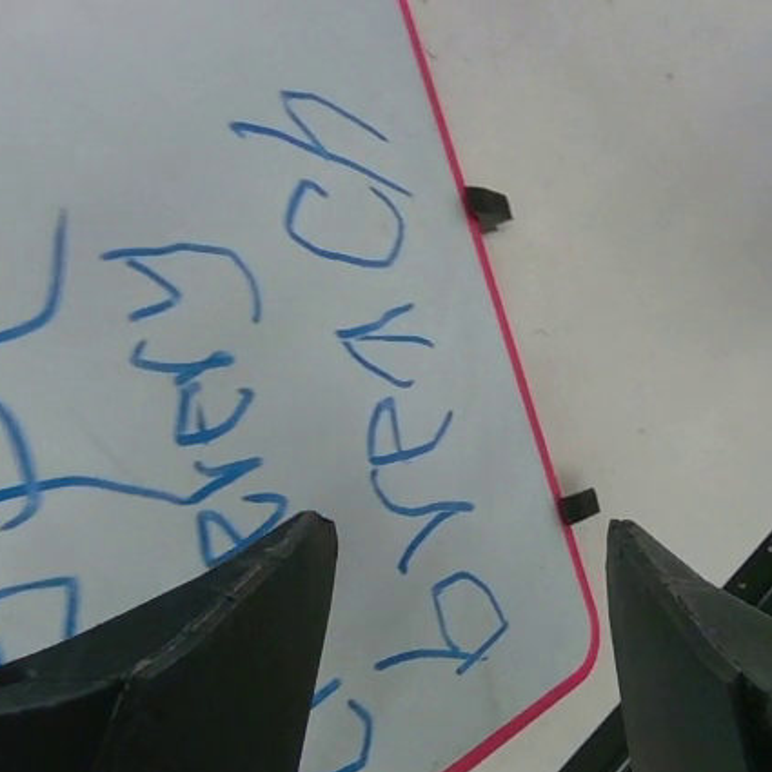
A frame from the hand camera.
Q: tool tip to the board seen at (118, 331), distance please
A: around 22.2 centimetres
